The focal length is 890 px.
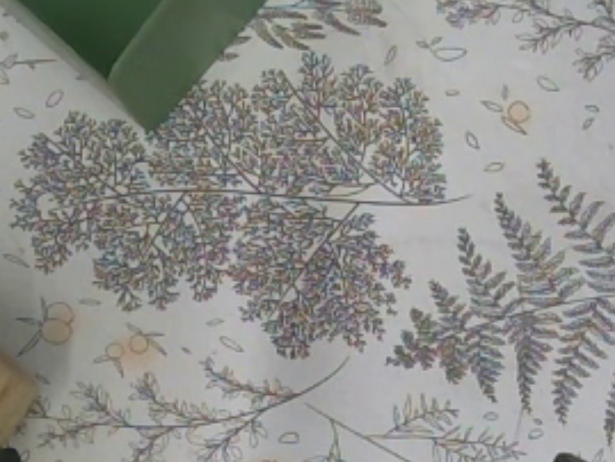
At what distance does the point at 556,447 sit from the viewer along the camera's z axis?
0.308 m

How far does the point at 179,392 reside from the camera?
31.2 centimetres

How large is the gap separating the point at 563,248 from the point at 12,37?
0.694ft

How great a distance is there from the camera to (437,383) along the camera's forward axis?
31.1 cm

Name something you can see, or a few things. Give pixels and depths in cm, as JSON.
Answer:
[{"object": "floral table", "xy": [309, 257], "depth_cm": 31.8}]

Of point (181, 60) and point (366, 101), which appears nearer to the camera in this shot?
point (181, 60)

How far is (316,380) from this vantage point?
1.023ft

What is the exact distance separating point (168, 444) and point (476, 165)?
0.147 metres

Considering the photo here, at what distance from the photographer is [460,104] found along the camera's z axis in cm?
32.6

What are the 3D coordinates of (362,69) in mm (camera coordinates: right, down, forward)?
(19, -56, 328)

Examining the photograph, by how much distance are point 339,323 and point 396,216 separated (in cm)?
4.3

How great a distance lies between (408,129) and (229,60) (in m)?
0.068

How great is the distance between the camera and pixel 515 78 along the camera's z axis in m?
0.327

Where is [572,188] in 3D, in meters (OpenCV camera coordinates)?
(0.094, -0.014, 0.321)

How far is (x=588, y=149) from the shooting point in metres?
0.323

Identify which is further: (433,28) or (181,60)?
(433,28)

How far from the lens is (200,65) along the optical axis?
0.319 m
